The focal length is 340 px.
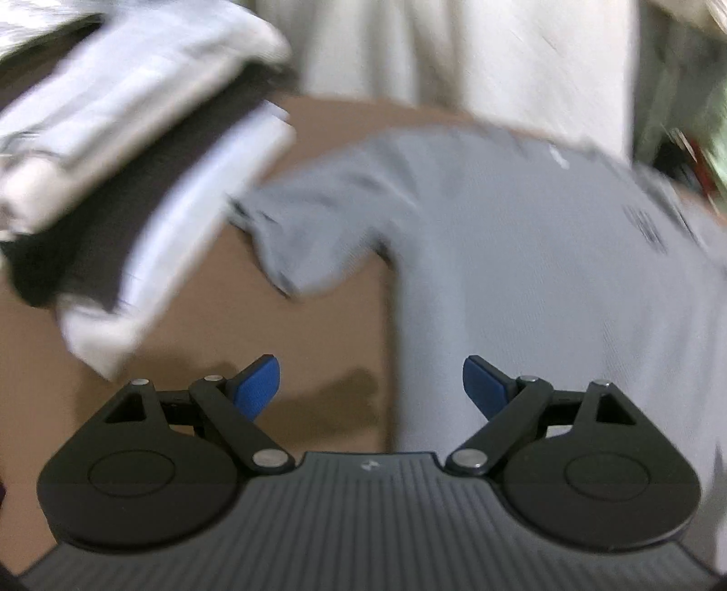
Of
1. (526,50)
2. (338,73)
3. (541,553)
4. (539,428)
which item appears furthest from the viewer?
(338,73)

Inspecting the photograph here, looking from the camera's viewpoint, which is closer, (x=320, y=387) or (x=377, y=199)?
(x=320, y=387)

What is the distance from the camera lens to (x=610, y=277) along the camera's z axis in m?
0.287

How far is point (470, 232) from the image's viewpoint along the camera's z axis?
32.2 cm

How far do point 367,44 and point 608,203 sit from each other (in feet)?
2.229

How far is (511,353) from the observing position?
232mm

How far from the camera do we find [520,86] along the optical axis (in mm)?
576

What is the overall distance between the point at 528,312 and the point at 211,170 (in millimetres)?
332

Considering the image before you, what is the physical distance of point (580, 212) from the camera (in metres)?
0.356

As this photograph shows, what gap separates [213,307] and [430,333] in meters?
0.176

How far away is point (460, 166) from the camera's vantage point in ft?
1.327

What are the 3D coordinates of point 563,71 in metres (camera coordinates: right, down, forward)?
(0.426, -0.489, 0.520)

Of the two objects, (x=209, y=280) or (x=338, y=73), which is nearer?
(x=209, y=280)

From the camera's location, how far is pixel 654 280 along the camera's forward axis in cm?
28.5

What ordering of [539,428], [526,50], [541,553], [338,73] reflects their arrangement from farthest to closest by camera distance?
1. [338,73]
2. [526,50]
3. [539,428]
4. [541,553]

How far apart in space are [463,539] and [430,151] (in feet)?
1.495

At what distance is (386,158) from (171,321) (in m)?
0.319

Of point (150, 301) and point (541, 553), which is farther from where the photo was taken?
point (150, 301)

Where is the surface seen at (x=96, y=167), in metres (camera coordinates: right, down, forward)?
(-0.195, -0.093, 0.173)

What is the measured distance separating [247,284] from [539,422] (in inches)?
9.99

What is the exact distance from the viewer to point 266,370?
0.410 feet

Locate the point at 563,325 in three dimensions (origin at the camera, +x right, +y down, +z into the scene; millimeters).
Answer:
(165, 24, 250)

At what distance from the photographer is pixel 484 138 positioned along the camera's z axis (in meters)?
0.459
